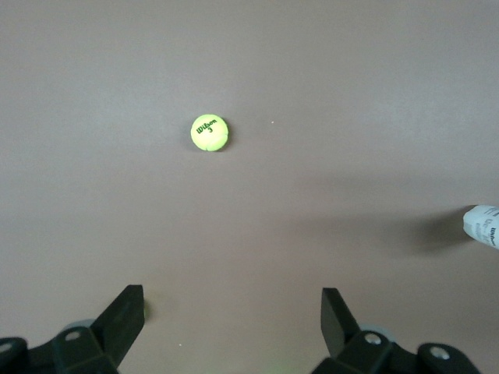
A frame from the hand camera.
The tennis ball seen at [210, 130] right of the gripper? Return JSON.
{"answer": false}
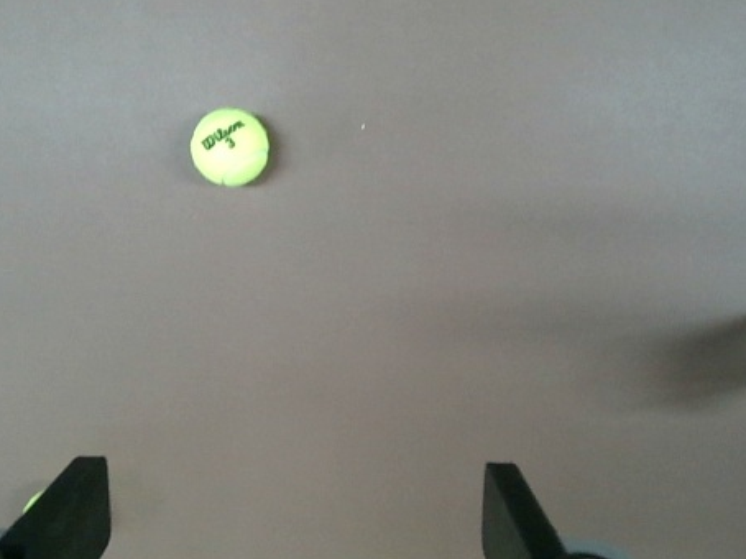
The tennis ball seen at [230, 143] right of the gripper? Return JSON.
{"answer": false}
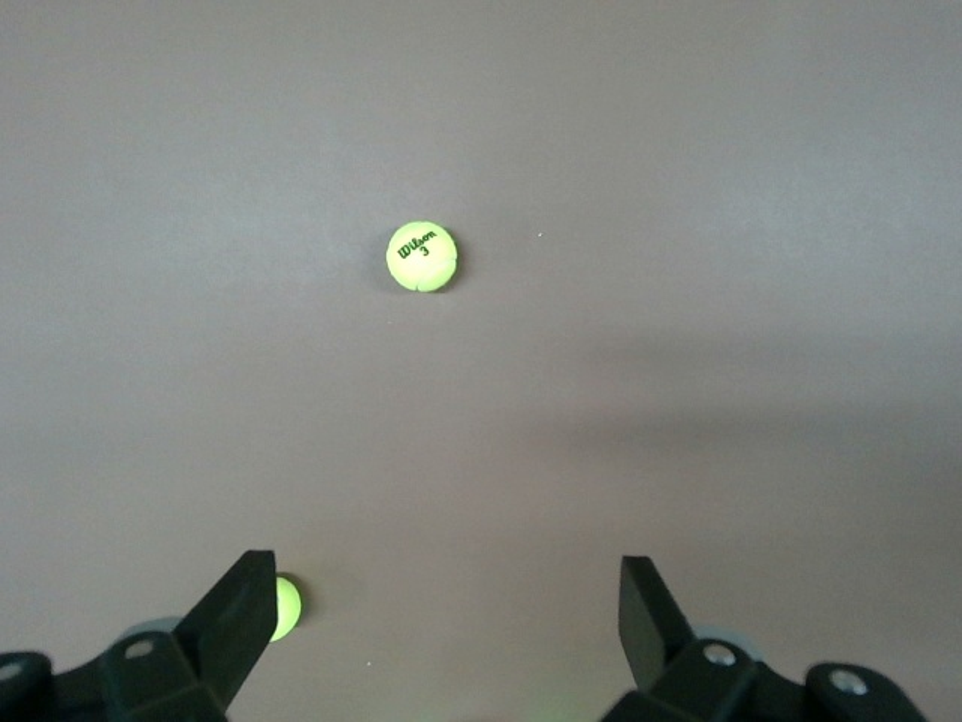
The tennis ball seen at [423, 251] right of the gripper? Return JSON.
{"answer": false}
